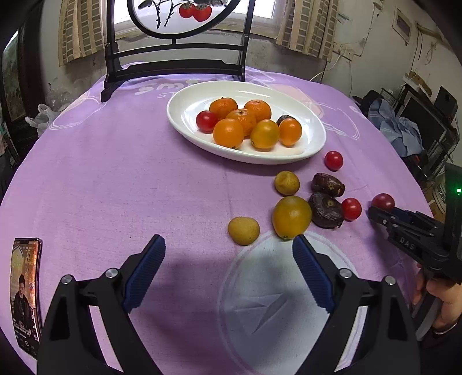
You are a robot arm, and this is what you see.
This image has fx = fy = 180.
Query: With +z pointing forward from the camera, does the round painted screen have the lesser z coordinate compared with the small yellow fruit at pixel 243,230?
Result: no
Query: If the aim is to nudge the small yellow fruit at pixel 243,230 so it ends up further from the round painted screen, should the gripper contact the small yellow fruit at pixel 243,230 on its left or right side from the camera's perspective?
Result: left
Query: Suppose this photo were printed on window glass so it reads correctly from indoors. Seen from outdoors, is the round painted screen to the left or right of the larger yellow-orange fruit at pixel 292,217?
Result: right
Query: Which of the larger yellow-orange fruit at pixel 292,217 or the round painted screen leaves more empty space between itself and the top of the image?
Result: the larger yellow-orange fruit
